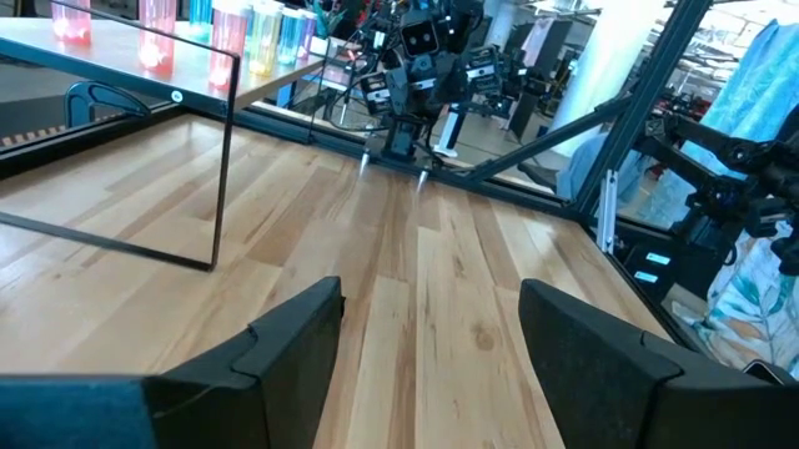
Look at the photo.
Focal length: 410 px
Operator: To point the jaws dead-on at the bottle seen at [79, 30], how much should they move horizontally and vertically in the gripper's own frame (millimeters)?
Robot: left: 260, up: 93
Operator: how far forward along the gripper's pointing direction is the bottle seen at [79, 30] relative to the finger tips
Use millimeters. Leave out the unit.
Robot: 245
